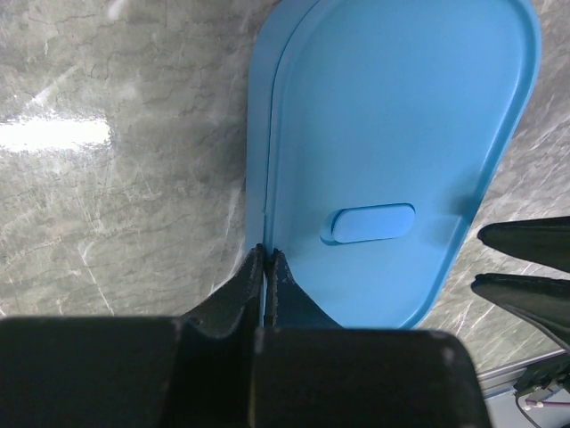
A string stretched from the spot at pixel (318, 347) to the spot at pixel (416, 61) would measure 11.5 cm.
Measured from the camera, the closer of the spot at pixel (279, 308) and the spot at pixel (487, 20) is the spot at pixel (279, 308).
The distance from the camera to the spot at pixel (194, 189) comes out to 17.4 cm.
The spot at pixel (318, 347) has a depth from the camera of 3.2 cm.
